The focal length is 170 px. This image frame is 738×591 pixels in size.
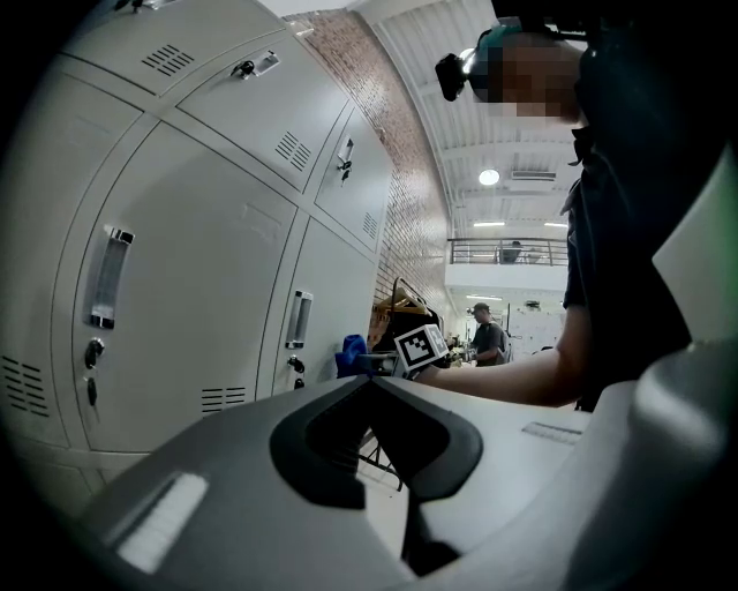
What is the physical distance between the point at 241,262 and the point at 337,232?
220 mm

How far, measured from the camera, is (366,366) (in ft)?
1.172

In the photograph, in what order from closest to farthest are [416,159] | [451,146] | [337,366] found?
[337,366], [416,159], [451,146]

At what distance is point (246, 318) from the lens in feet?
0.735

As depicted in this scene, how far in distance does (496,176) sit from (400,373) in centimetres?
566.5

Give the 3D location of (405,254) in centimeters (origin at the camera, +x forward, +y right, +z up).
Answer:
(205.7, 43.4, 47.3)

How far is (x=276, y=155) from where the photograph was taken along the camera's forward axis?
0.763 feet

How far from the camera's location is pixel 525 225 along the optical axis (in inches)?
165.33

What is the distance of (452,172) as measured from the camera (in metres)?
3.924

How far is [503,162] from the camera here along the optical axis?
3.173 metres

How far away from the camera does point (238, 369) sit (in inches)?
8.27

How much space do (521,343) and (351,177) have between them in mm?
5210

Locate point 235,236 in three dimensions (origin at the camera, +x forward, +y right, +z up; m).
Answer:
(0.202, -0.187, 0.081)

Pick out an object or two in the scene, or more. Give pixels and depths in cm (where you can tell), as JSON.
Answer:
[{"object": "door", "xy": [195, 299]}, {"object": "cloth", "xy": [349, 349], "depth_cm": 37.0}, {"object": "person", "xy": [489, 335]}]

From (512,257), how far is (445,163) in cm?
327.9

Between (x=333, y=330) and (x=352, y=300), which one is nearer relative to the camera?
(x=333, y=330)

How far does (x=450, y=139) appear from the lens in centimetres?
319.9

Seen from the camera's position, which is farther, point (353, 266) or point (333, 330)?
point (353, 266)
